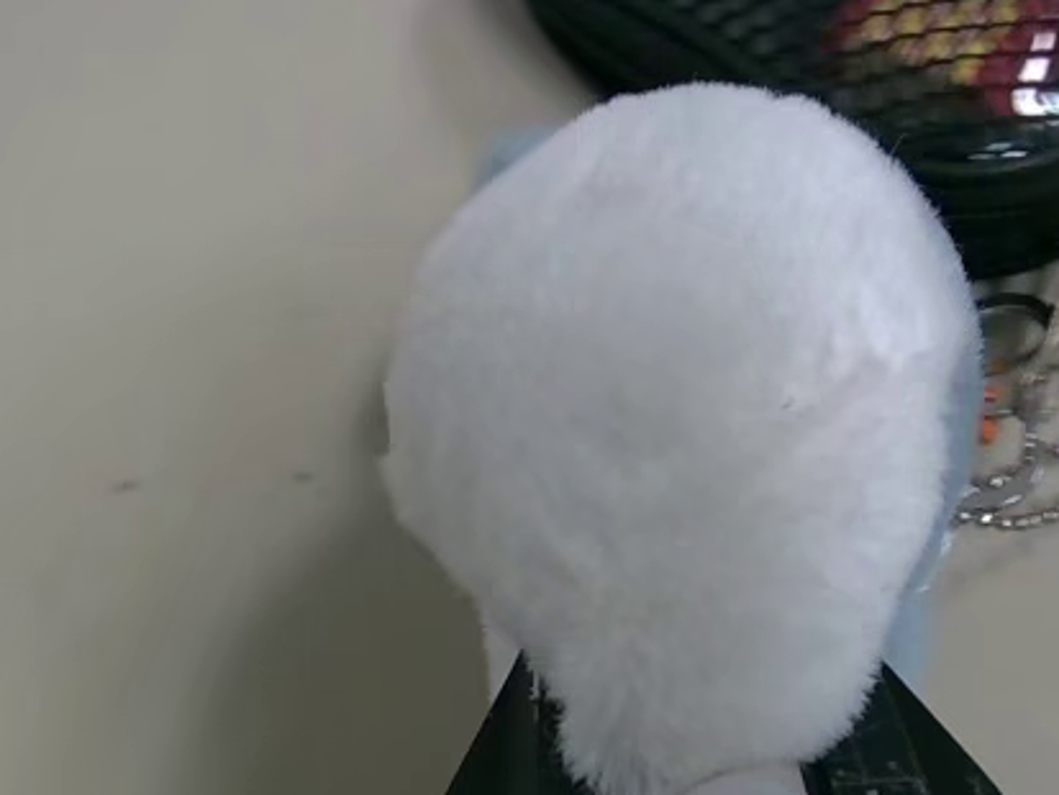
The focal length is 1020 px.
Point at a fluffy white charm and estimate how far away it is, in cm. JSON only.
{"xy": [685, 337], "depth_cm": 6.5}
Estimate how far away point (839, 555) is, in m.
0.064
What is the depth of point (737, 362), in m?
0.064
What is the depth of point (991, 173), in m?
0.125
